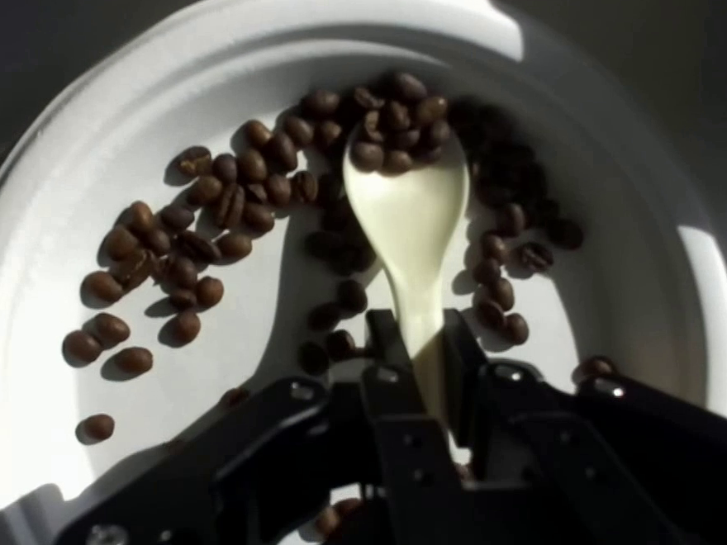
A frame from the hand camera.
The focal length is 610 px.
Is the spoon at (405, 210) in excess of 29 centimeters from the lens? Return a boolean. false
How far back from the lens is the surface at (345, 494) in centimeters? 18.2
Estimate the distance from the camera to the plate at (22, 351). I need it in centimeters. 15.9
Give me the range from the camera to the surface at (427, 208). I need it in centimeters. 16.8
Straight-line distance, the plate at (22, 351) to the spoon at (405, 210) in centimeters? 11.2
the depth at the surface at (176, 441) in centimeters? 17.6
